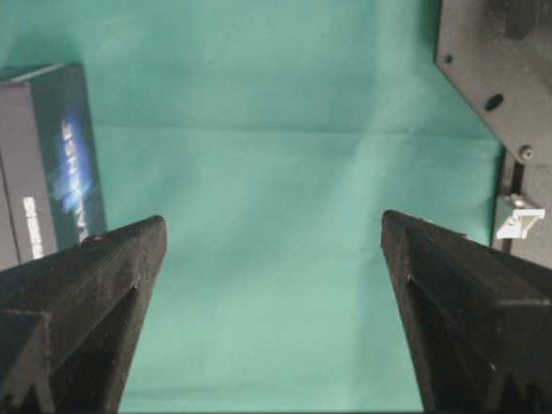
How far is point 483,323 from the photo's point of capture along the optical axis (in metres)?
0.104

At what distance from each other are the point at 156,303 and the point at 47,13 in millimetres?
204

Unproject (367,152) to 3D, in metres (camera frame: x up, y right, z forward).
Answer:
(0.036, 0.060, 0.410)

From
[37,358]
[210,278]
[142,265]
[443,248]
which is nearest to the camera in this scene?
[37,358]

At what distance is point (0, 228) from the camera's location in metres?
0.331

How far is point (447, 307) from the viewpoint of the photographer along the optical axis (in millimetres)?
123

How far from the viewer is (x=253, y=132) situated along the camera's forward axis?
0.407 m

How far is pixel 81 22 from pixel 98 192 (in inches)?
4.24

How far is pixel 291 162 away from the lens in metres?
0.412

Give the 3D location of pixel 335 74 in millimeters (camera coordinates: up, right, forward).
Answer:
(84, 38, 395)

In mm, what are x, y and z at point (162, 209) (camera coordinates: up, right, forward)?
(-2, -77, 424)

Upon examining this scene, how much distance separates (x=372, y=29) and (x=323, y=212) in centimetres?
12.3

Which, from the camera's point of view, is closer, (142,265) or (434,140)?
(142,265)

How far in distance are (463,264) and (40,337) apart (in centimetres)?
7.3

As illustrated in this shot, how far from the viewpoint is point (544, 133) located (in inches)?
15.08

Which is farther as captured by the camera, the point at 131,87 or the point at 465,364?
the point at 131,87

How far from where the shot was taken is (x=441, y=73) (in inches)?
15.49

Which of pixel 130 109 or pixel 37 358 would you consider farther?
pixel 130 109

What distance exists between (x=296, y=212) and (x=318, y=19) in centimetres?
12.6

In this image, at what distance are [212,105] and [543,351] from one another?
0.337m

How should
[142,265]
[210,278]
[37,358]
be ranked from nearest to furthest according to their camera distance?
1. [37,358]
2. [142,265]
3. [210,278]

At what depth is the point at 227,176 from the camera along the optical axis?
416 mm

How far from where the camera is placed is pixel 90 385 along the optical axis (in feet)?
0.393
